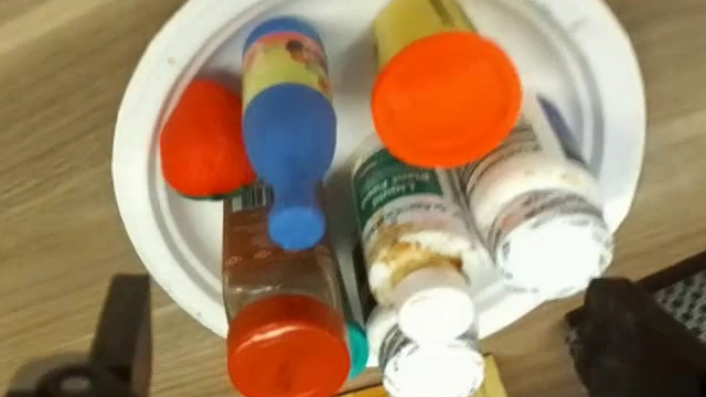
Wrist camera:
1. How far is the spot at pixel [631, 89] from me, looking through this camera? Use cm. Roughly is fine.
Maybe 34 cm.
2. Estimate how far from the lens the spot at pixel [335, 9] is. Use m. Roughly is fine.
Close to 0.32 m.
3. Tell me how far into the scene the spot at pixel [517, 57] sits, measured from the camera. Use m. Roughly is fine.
Somewhere near 0.34 m.
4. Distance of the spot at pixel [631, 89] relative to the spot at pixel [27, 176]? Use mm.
Best guess: 257 mm.
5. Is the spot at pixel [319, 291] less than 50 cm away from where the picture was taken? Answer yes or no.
yes
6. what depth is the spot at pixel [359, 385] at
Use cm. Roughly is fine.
Roughly 45 cm.
